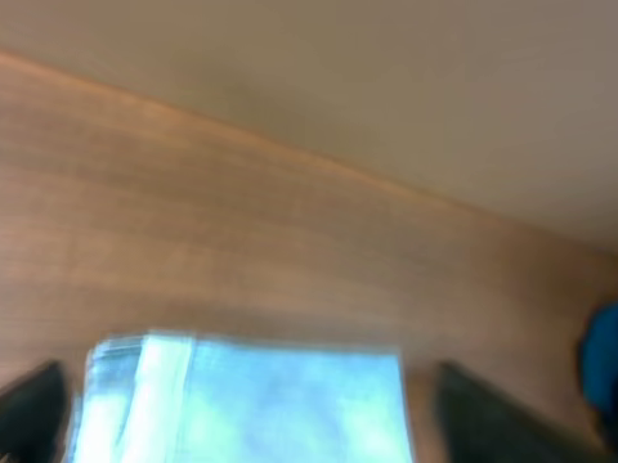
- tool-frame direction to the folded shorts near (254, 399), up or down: down
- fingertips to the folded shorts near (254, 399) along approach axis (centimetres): 17
